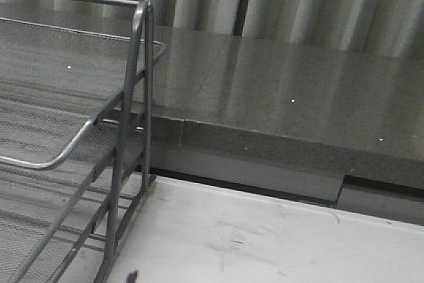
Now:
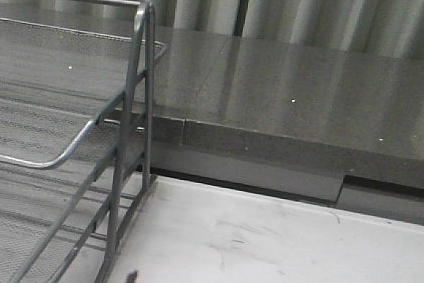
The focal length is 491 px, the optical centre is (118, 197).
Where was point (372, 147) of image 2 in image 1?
[372, 147]
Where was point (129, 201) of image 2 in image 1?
[128, 201]
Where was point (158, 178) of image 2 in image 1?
[157, 178]
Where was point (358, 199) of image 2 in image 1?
[358, 199]
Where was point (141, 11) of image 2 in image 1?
[140, 10]
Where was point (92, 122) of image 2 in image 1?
[91, 122]
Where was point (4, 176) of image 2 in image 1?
[3, 176]
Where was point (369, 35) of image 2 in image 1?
[369, 35]
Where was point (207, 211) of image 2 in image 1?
[206, 211]
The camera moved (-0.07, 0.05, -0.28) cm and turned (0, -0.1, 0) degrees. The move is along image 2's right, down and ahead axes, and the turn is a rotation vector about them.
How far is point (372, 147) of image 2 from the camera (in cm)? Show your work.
Same point in image 1: (372, 147)
Lens distortion: small
Without the rotation = (372, 147) rotated by (0, 0.1, 0) degrees = (373, 147)
Shift in x = 373 − 372 = 1 px, too small to triangulate
Depth by eye ≈ 64.8 cm
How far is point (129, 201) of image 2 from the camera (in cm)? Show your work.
Same point in image 1: (128, 201)
Lens distortion: small
Without the rotation = (128, 201) rotated by (0, 0.1, 0) degrees = (129, 201)
Shift in x = 129 − 129 = 0 px, too small to triangulate
Depth by eye ≈ 64.4 cm
